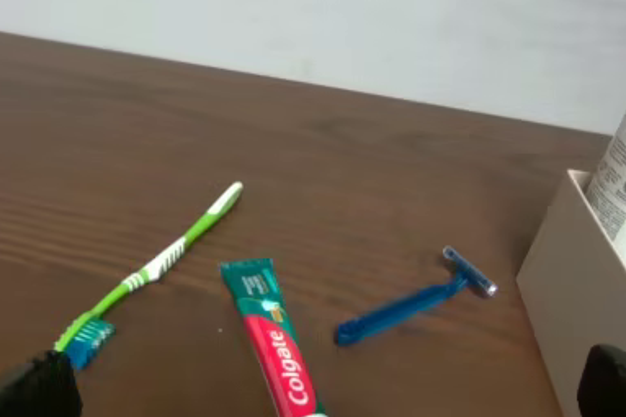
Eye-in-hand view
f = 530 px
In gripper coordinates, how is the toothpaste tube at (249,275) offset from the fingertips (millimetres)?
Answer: 40 mm to the left; 118 mm down; 196 mm forward.
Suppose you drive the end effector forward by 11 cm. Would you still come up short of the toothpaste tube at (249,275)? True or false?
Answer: True.
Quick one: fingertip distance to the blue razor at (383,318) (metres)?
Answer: About 0.229 m.
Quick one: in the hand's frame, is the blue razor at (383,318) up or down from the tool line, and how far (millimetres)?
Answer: 136 mm down.
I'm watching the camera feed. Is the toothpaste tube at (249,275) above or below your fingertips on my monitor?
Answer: Above.
